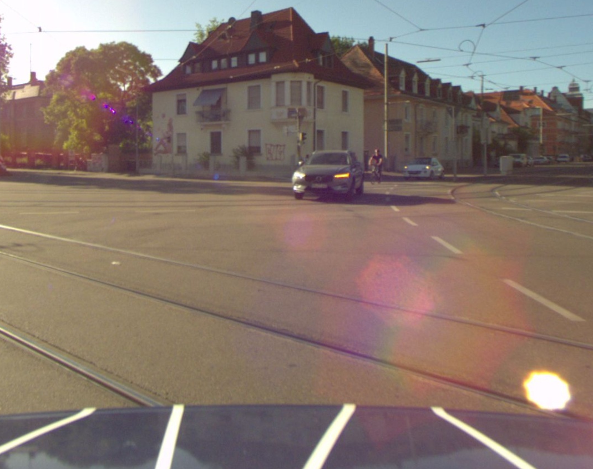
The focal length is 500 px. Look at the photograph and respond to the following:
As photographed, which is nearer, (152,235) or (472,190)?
(152,235)

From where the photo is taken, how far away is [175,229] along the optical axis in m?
10.6

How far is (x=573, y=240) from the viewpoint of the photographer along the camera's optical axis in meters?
11.5

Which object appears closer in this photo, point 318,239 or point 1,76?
point 318,239

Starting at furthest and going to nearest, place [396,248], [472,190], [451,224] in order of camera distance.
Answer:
1. [472,190]
2. [451,224]
3. [396,248]

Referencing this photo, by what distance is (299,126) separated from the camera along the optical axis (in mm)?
33572

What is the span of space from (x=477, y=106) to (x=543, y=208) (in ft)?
236

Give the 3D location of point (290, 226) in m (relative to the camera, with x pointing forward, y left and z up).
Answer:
(11.89, 0.24, 0.19)

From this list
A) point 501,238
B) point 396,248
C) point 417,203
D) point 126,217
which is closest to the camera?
point 396,248

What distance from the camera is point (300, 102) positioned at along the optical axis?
3538 cm

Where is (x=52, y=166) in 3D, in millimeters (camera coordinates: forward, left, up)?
(49653, 26101, 6816)

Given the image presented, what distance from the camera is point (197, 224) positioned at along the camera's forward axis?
444 inches

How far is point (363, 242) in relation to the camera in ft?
32.3

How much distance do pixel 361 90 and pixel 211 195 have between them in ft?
88.8

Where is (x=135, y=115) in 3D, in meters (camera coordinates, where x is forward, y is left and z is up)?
(44.68, 15.11, 10.98)

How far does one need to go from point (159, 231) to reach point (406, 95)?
45.6 meters

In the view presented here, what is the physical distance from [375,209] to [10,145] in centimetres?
5746

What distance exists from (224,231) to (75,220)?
3865 millimetres

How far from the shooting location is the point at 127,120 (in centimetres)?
4543

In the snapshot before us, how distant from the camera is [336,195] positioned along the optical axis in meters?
17.2

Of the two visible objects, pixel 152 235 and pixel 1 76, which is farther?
pixel 1 76

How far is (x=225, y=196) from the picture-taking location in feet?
66.8

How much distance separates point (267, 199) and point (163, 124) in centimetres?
2703
